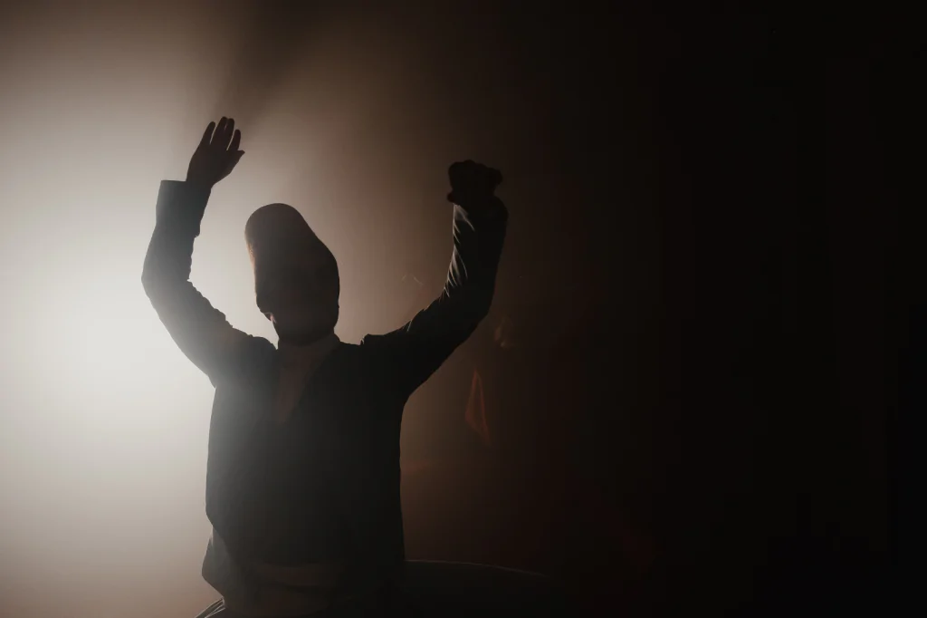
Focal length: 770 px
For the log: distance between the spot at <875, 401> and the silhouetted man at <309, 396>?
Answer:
4.4 ft
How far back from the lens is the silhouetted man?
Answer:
5.6 ft
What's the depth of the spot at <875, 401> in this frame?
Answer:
6.0 ft
